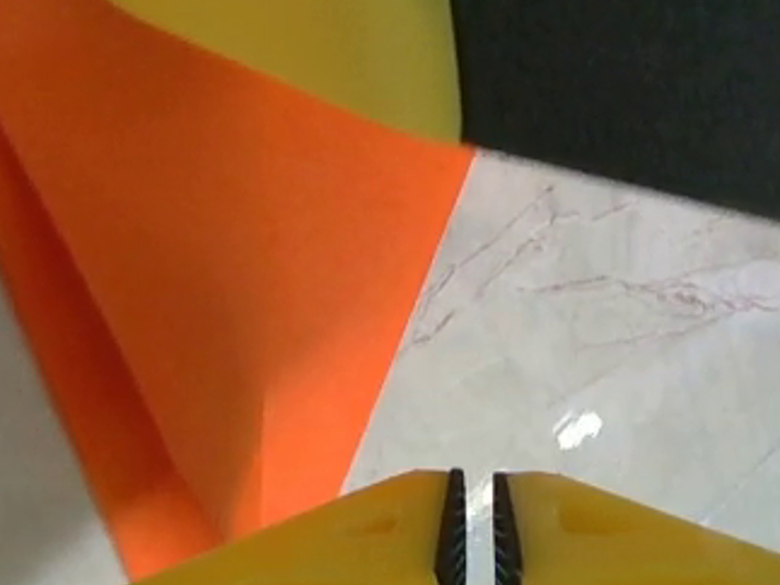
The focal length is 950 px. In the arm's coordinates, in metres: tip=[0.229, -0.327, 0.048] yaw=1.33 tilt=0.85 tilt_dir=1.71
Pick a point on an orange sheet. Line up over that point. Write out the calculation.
Orange sheet: at (213, 242)
Spot straight below the gripper: (301, 429)
Gap right in the picture ~ -0.010 m
Gap up in the picture ~ 0.025 m
Picture right, in the arm's axes = (cos(yaw), sin(yaw)) = (cos(1.33), sin(1.33)) = (0.238, 0.971)
Picture up, in the arm's axes = (-sin(yaw), cos(yaw)) = (-0.971, 0.238)
Move = gap right * picture right + gap up * picture up = -0.010 * (0.238, 0.971) + 0.025 * (-0.971, 0.238) = (-0.027, -0.004) m
New position = tip + move = (0.229, -0.327) + (-0.027, -0.004) = (0.202, -0.331) m
Length of the move = sqrt((-0.027)**2 + (-0.004)**2) = 0.027 m
Lined up before moving (within 0.02 m)? 0.027 >= 0.02, so no
